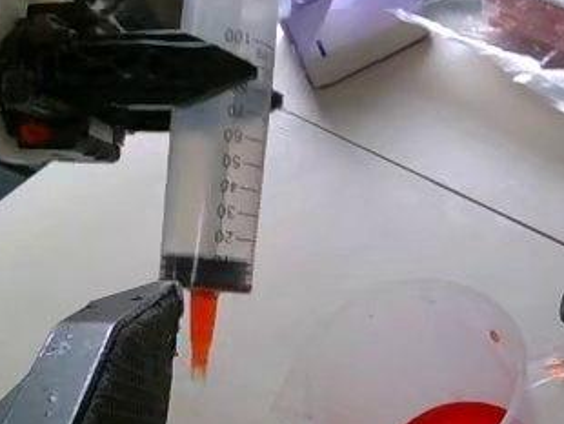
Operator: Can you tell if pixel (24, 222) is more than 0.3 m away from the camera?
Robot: yes
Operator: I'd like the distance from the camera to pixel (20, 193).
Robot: approx. 62.2 cm
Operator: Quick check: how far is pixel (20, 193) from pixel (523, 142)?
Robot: approx. 41.8 cm
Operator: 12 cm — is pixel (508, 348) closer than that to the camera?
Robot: no
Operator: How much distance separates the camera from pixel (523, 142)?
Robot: approx. 40.5 cm
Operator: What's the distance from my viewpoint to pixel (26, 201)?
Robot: approx. 60.9 cm
